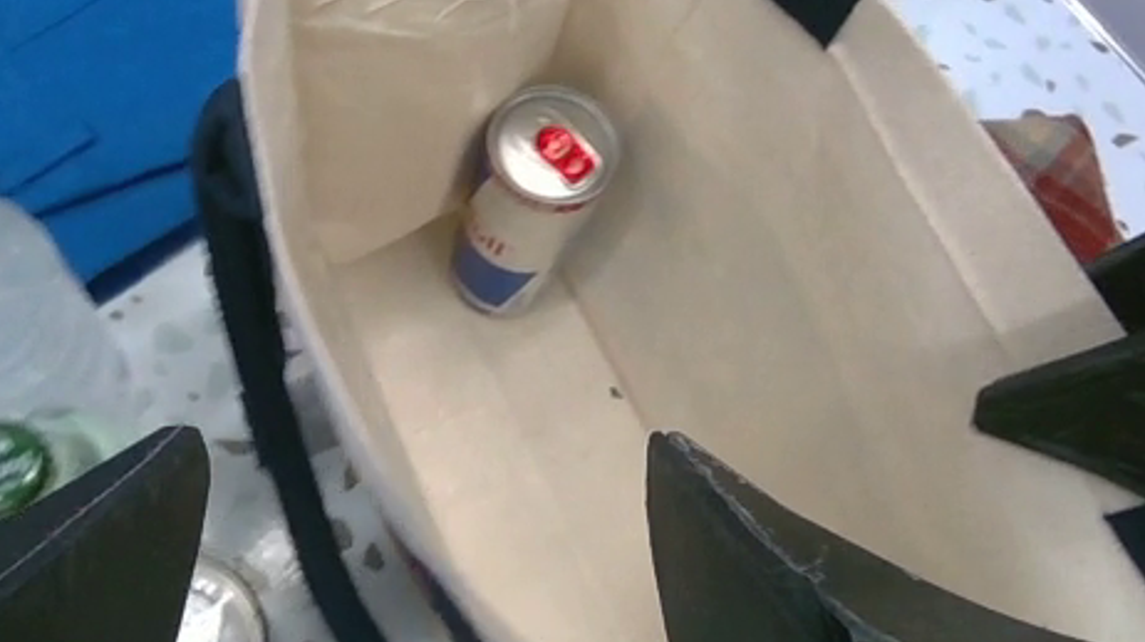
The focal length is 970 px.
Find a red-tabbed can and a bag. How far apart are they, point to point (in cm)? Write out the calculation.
Red-tabbed can: pixel (551, 147), depth: about 37.5 cm
Bag: pixel (799, 281), depth: about 33.2 cm
Offset across the image: about 9.7 cm
Depth offset = 37.5 - 33.2 = 4.3 cm
Straight-line distance = sqrt(offset across the image^2 + depth offset^2) = sqrt(9.7^2 + 4.3^2) = 10.6 cm
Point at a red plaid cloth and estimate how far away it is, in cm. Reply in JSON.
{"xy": [1047, 147], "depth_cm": 53.2}
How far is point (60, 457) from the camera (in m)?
0.29
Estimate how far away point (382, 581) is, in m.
0.43
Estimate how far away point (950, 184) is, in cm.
26.1
